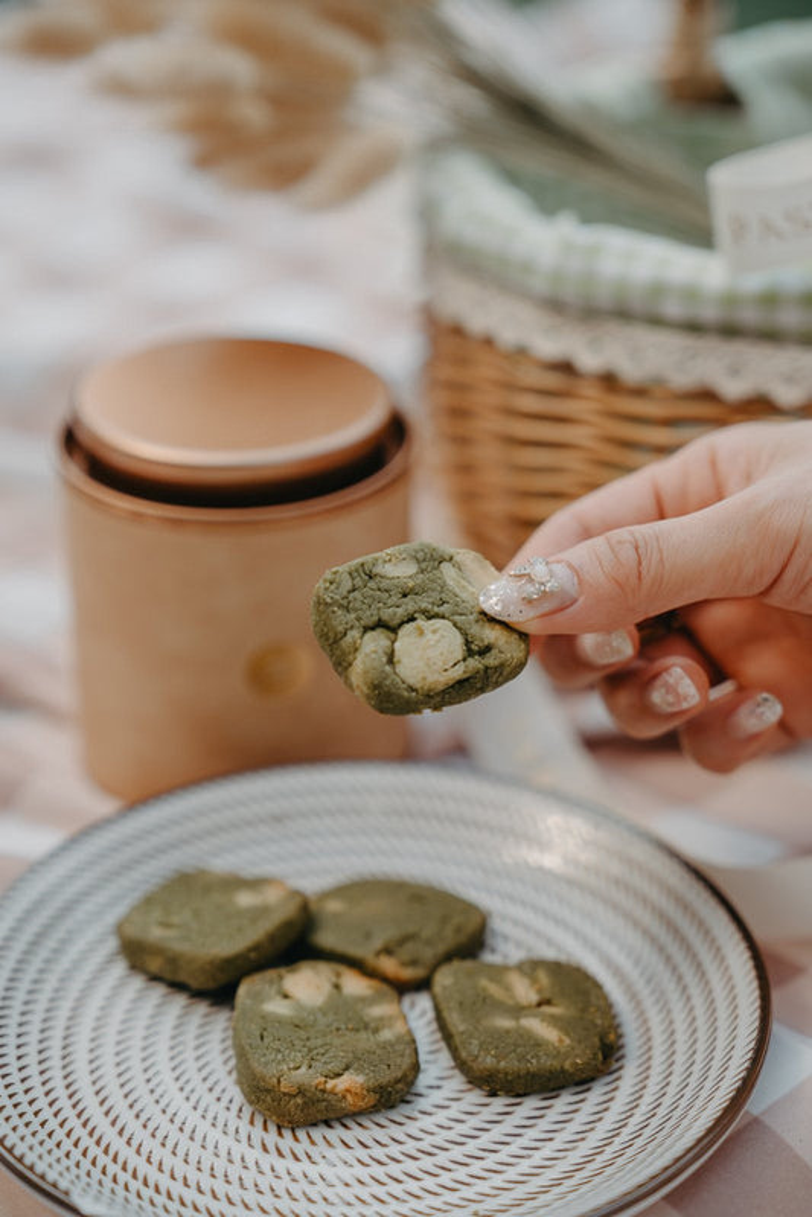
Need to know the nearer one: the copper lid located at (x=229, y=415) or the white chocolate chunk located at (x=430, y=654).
the white chocolate chunk
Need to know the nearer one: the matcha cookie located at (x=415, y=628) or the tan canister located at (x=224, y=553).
the matcha cookie
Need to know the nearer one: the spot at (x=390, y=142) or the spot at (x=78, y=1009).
the spot at (x=78, y=1009)
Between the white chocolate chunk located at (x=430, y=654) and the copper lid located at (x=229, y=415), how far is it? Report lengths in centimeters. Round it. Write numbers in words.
fourteen centimetres
